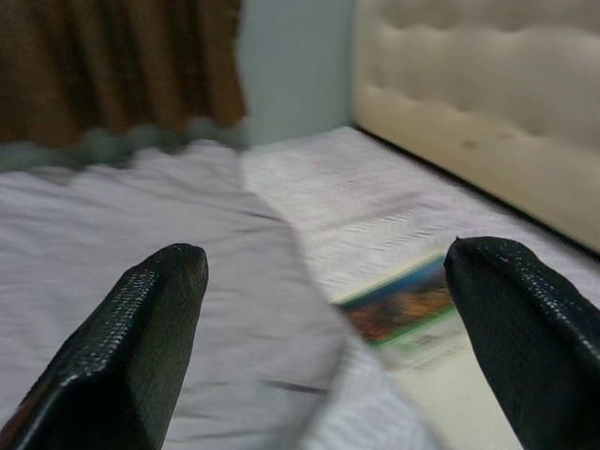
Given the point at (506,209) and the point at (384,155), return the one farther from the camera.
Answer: point at (384,155)
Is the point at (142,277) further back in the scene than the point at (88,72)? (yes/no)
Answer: no
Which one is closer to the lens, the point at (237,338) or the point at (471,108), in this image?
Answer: point at (237,338)
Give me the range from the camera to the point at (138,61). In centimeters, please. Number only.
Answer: 88.0
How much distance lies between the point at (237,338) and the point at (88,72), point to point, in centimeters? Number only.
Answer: 75.3
